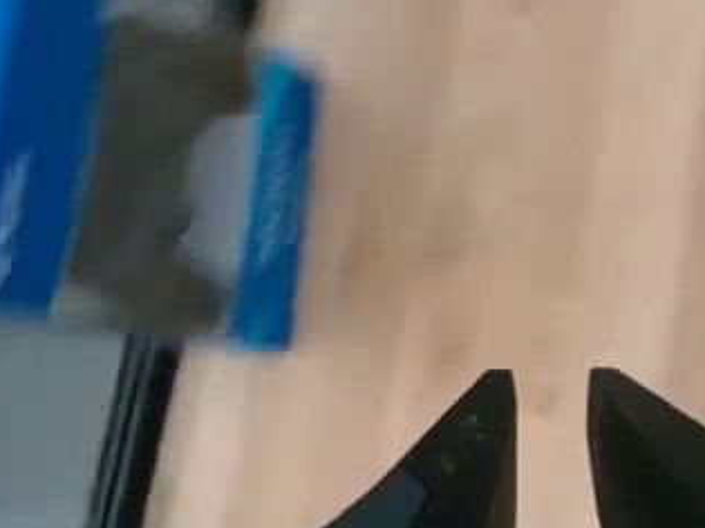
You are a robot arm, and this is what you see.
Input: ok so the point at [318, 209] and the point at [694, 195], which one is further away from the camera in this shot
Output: point at [318, 209]
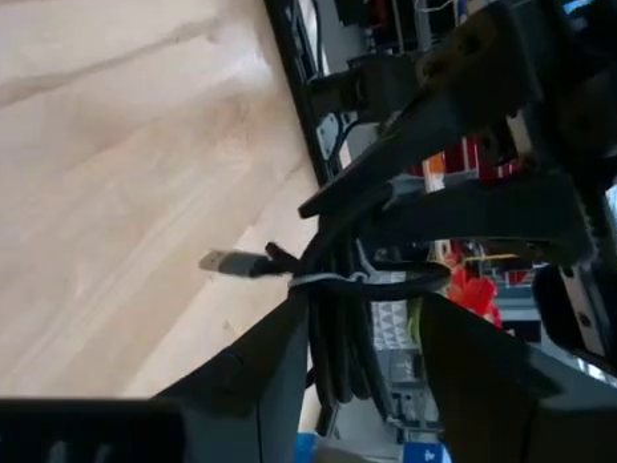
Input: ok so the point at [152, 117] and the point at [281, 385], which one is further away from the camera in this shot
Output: point at [152, 117]
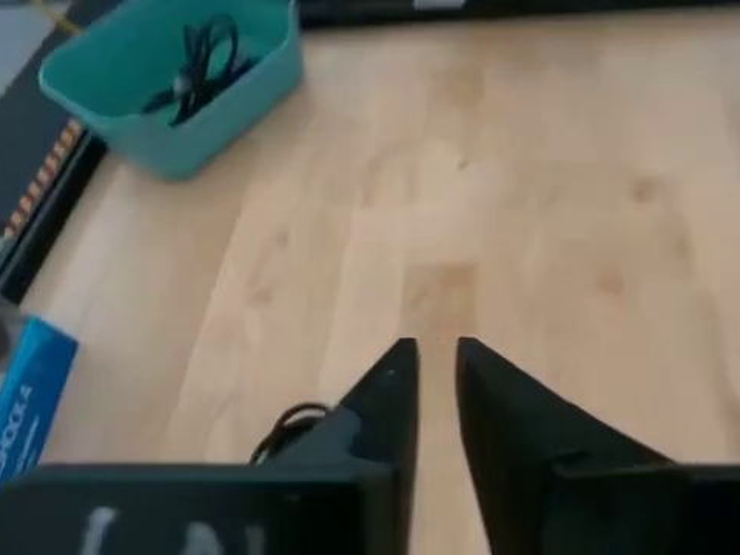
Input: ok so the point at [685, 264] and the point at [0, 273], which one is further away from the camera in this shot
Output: point at [0, 273]
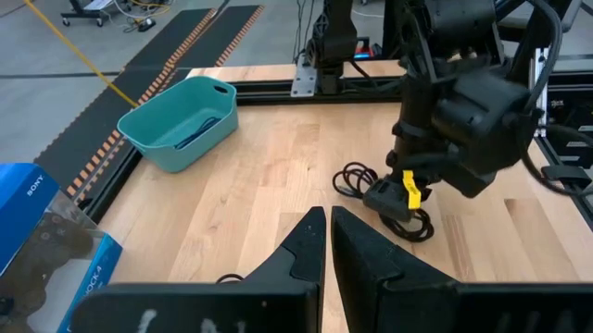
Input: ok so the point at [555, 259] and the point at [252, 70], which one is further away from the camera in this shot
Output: point at [252, 70]
